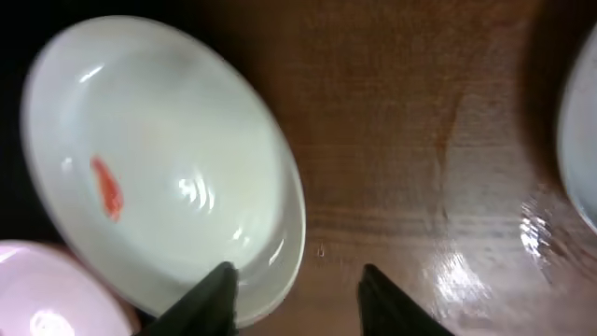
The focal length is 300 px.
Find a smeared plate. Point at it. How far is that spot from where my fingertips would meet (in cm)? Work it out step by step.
Where the fingertips would meet: pixel (295, 278), depth ~ 9.5 cm
Smeared plate: pixel (159, 168), depth ~ 19.6 cm
Ahead = object depth - fingertip depth = 19.6 - 9.5 = 10.1 cm
Right of the fingertips ~ -8.8 cm
Down from the fingertips ~ -3.4 cm
Total distance = sqrt(ahead**2 + right**2 + down**2) = sqrt(10.1**2 + (-8.8)**2 + (-3.4)**2) = 13.8 cm
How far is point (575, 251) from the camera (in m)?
0.18
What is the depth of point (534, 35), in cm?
14.9
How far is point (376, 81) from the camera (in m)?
0.17
